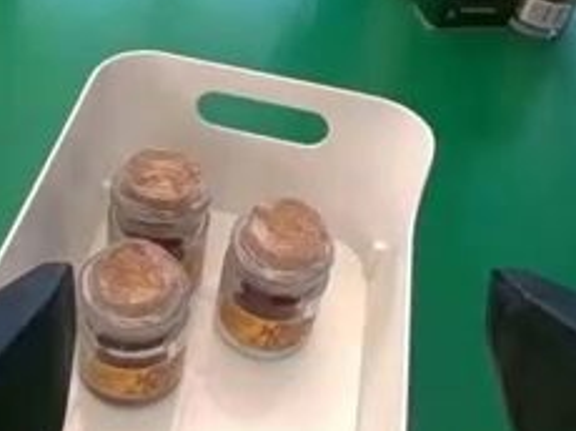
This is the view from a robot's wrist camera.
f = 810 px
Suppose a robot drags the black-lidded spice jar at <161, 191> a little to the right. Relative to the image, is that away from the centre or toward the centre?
Toward the centre
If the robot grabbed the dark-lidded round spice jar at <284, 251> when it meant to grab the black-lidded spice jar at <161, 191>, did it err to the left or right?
Right
